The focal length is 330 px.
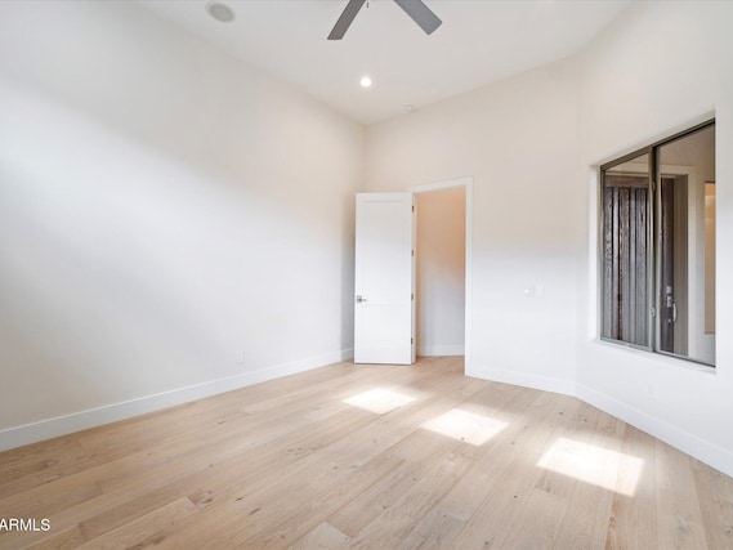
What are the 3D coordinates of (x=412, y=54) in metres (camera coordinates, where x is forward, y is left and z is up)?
(3.42, -0.48, 2.27)

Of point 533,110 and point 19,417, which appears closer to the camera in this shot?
point 19,417

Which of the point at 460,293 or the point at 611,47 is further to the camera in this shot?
the point at 460,293

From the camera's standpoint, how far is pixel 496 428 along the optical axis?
2.63 metres

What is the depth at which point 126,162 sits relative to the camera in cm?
279

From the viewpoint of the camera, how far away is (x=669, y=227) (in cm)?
273

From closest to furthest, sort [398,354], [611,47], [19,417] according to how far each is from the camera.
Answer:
1. [19,417]
2. [611,47]
3. [398,354]

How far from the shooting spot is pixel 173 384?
10.2 ft

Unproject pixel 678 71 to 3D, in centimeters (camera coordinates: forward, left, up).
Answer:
(236, -224, 146)

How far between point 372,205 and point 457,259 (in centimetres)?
166

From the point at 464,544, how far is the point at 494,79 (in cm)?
430

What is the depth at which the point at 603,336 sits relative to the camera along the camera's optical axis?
10.5 feet

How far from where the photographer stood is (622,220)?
3107 mm

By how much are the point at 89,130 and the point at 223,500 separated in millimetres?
2846

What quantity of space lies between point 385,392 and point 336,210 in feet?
8.32

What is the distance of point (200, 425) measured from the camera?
8.81 ft

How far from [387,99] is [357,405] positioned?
12.2 ft

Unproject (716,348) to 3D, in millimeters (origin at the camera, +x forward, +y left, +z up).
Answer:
(2124, -2268, -476)

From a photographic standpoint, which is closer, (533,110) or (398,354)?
(533,110)

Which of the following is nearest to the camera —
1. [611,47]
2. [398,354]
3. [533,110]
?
[611,47]

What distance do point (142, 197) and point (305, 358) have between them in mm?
2491

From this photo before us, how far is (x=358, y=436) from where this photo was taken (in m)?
2.49

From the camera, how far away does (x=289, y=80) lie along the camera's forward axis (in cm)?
396
